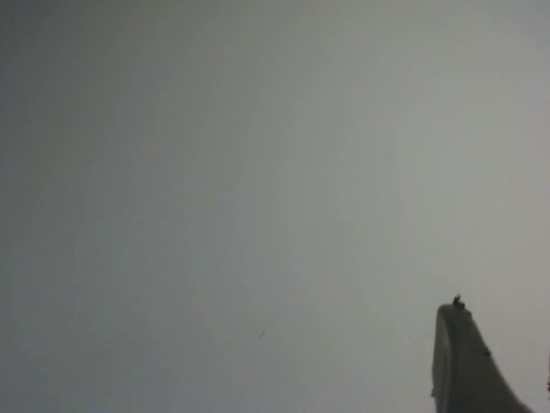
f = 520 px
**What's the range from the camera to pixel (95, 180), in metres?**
0.460

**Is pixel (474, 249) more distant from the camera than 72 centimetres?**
nope

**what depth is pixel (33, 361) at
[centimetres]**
44.4

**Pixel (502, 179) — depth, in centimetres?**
43.2

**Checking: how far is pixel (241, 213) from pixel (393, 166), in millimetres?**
136

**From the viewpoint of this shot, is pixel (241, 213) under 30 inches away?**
yep

